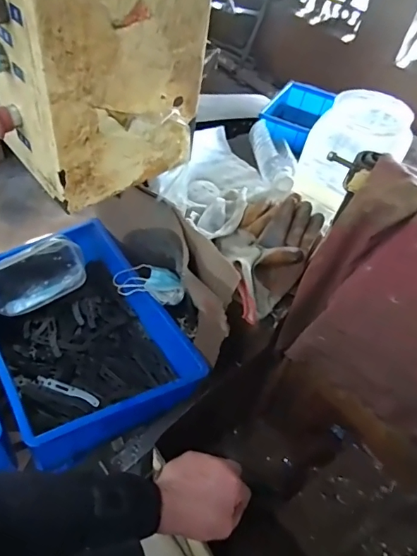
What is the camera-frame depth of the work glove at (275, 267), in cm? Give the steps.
Opposite edges: (238, 298), (322, 215)
Physical size across the view ≈ 17.3 cm
Size in pixels = √((322 - 238)² + (298 - 215)²) = 118 px
Focal length ≈ 440 px
Distance = focal length · physical size / size in pixels = 440 · 17.3 / 118 = 64.5 cm
